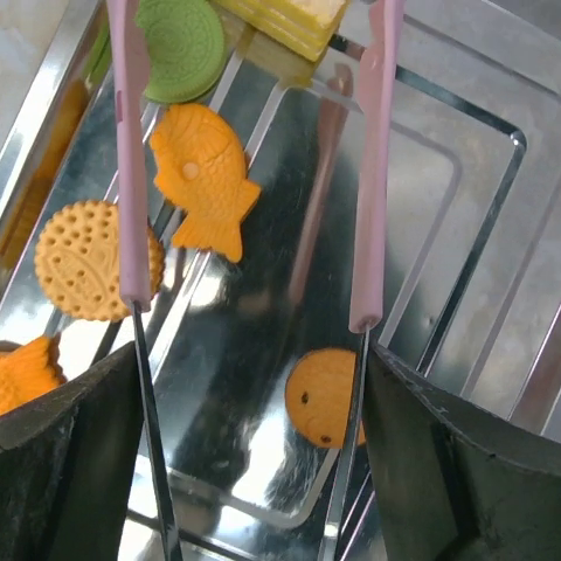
On the horizontal axis of the image, the gripper is positioned relative to the tray @ [549, 99] on the left.
Compared with the orange pastry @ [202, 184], the jaws are further to the right in the image.
Toward the orange pastry, the tray @ [549, 99] must move in the image in this vertical direction: down.
